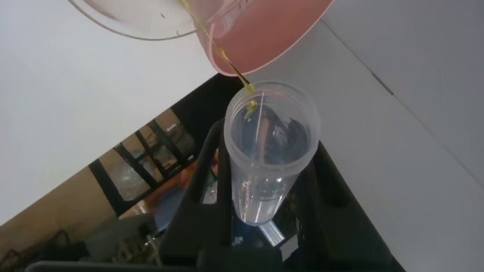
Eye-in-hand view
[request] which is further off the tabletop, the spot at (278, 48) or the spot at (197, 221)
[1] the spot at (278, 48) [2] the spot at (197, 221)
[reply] [2]
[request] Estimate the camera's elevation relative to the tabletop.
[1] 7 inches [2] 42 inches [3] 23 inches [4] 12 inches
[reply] [1]
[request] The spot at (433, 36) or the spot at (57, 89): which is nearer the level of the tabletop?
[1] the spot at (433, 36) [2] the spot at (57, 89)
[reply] [2]
